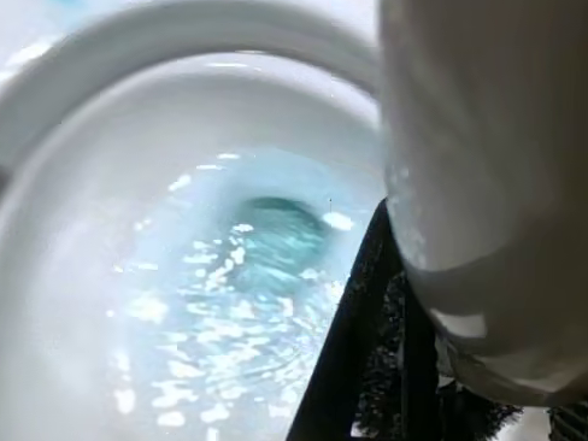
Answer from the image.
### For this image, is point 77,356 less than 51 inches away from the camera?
yes

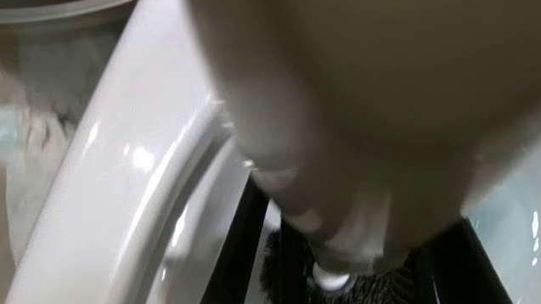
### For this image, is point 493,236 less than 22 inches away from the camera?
yes

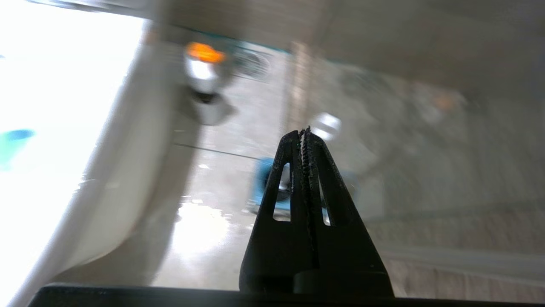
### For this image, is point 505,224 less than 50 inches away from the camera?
yes

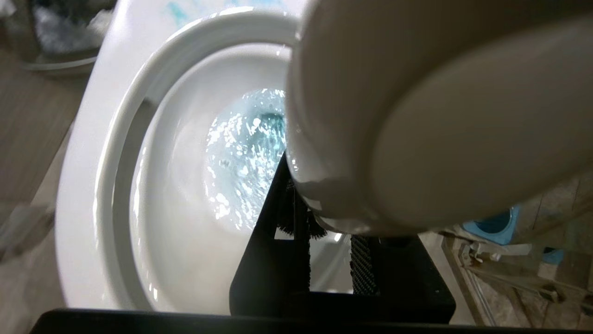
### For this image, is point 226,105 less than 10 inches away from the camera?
no

